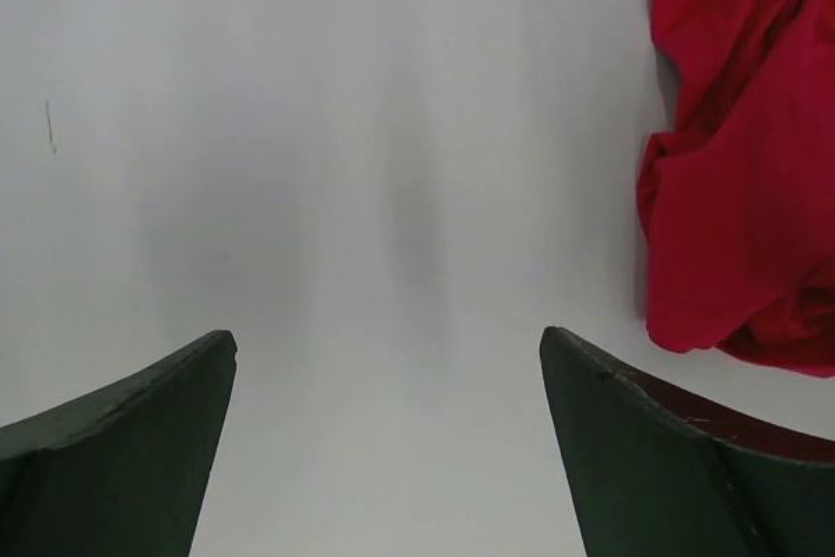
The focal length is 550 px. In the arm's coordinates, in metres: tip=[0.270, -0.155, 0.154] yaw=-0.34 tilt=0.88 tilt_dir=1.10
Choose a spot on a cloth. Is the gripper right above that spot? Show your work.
Cloth: pixel (737, 184)
Going straight down, the gripper lands at: (348, 307)
Offset right in the picture ≈ 0.205 m
Offset up in the picture ≈ 0.064 m
Picture right, in the arm's axes = (cos(yaw), sin(yaw)) = (cos(-0.34), sin(-0.34)) = (0.943, -0.333)
Picture up, in the arm's axes = (-sin(yaw), cos(yaw)) = (0.333, 0.943)
Move = offset right * picture right + offset up * picture up = 0.205 * (0.943, -0.333) + 0.064 * (0.333, 0.943) = (0.215, -0.008) m
New position = tip + move = (0.270, -0.155) + (0.215, -0.008) = (0.485, -0.163) m
Distance to move = sqrt(0.215^2 + (-0.008)^2) = 0.215 m
Lined up (within 0.02 m)? 0.215 >= 0.02, so no
